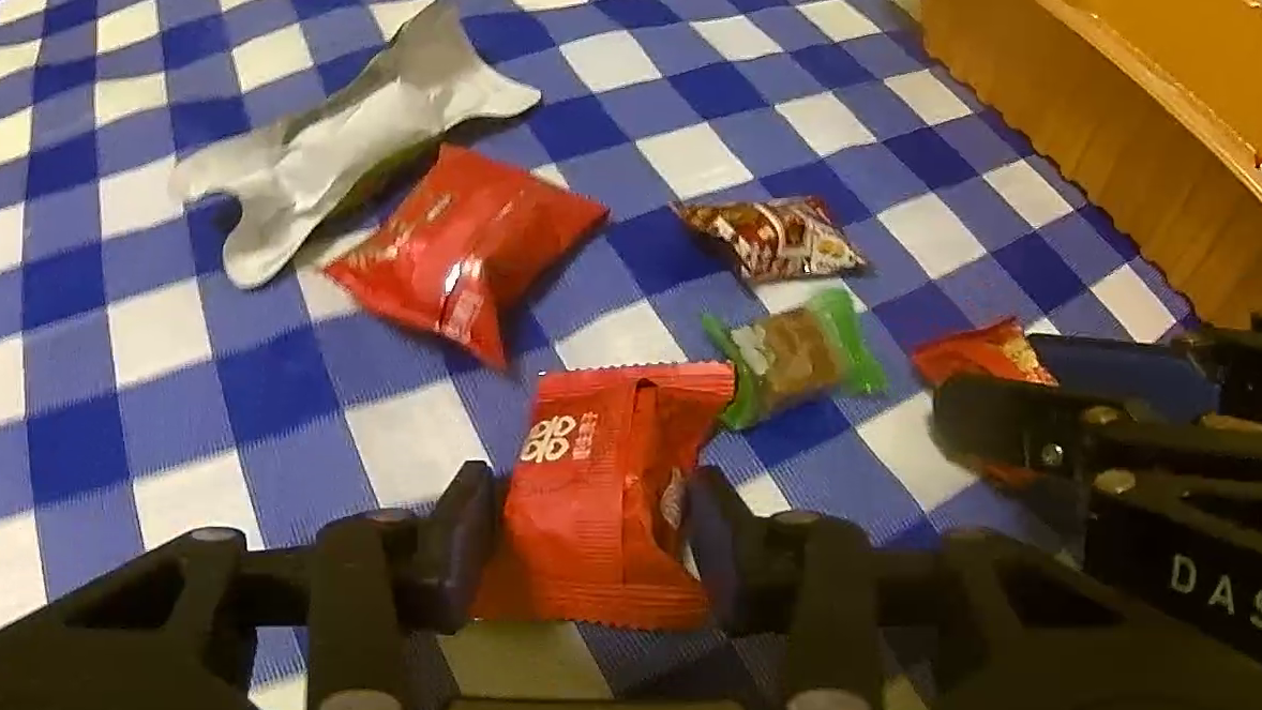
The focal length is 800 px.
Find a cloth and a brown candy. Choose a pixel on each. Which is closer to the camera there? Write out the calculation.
Cloth: at (17, 376), depth ≈ 16.9 cm
Brown candy: at (779, 241), depth ≈ 20.4 cm
Comparison: 16.9 < 20.4
Answer: cloth
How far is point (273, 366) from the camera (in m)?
0.184
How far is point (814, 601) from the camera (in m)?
0.078
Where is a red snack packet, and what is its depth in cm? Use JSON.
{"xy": [613, 443], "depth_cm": 14.5}
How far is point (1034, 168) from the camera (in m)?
0.260
